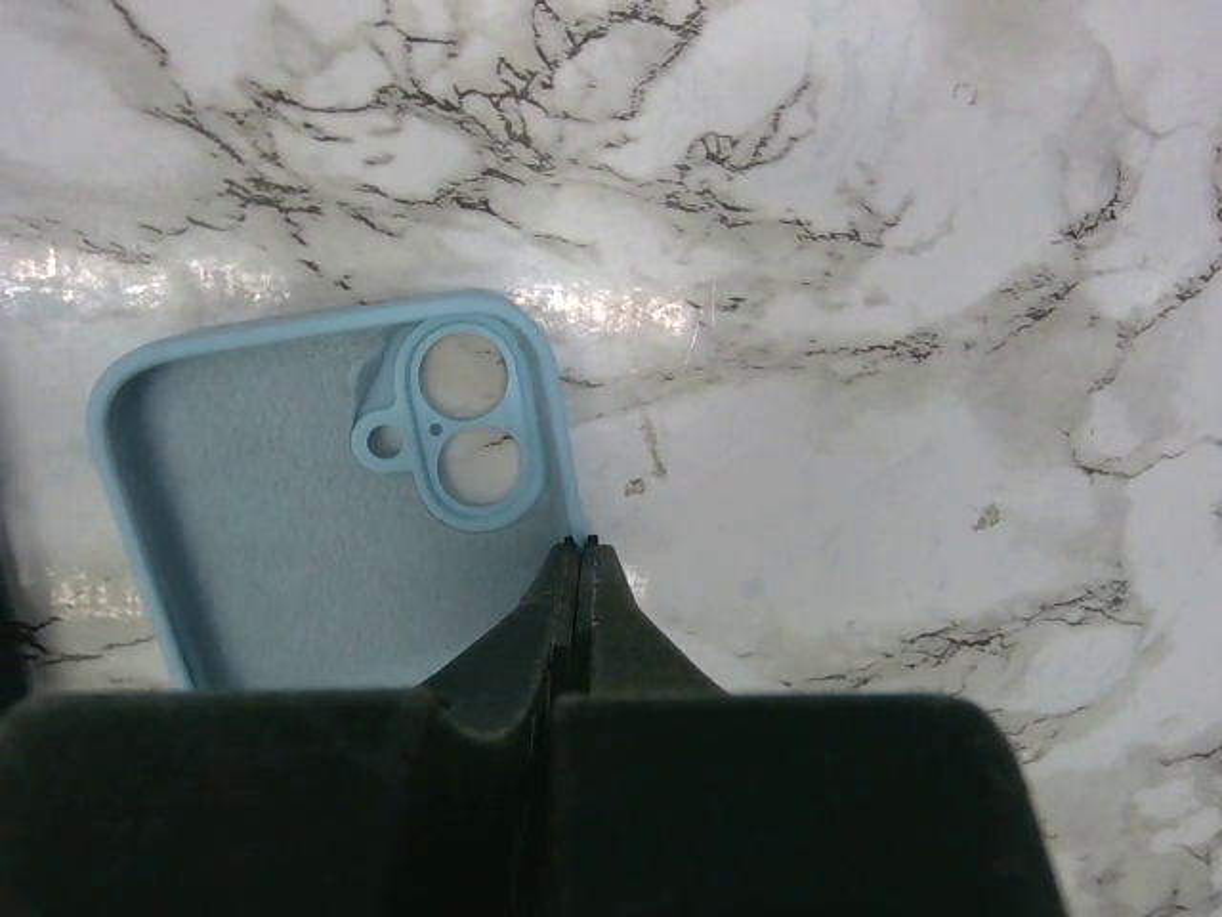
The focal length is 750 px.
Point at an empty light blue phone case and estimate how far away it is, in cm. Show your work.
Location: (289, 518)
Opposite edges: (125, 542), (572, 459)
Size in the image = √((572 - 125)² + (542 - 459)²) = 455 px
Physical size ≈ 8.2 cm
Distance = focal length × physical size / size in the image = 750 × 8.2 / 455 = 13.5 cm
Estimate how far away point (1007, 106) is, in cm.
15.2
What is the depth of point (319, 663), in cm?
15.1
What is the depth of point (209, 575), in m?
0.141
